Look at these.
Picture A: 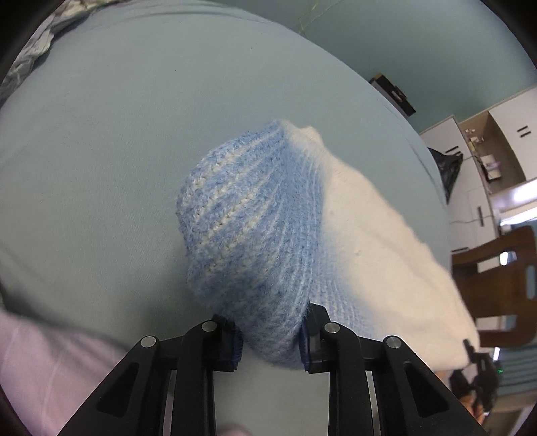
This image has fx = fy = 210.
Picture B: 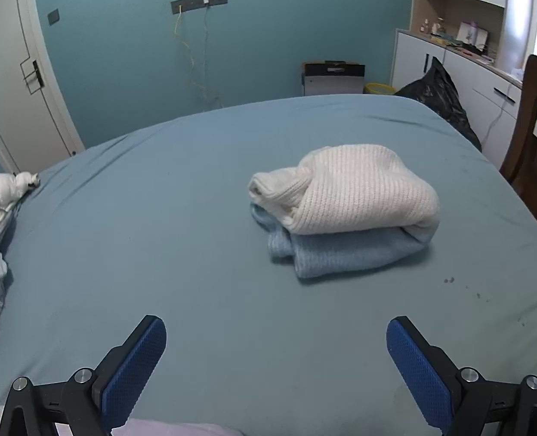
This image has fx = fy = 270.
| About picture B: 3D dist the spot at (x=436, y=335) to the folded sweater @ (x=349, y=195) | 27.6 cm |
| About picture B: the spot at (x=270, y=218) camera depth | 50.0 cm |
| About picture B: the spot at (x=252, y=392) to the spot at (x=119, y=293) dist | 30.4 cm |
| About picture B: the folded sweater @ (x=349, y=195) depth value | 35.9 cm |
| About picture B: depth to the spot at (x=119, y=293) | 43.3 cm |
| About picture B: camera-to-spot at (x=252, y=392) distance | 31.2 cm |
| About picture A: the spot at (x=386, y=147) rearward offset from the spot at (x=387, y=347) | 38.6 cm |
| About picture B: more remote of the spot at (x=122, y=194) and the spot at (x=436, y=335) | The spot at (x=122, y=194) |
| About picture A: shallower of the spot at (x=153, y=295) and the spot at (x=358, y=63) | The spot at (x=153, y=295) |
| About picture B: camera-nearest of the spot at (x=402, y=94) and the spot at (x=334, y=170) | The spot at (x=334, y=170) |
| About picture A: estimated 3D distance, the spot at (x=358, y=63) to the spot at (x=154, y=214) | 176.3 cm |
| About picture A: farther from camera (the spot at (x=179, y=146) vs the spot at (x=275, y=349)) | The spot at (x=179, y=146) |
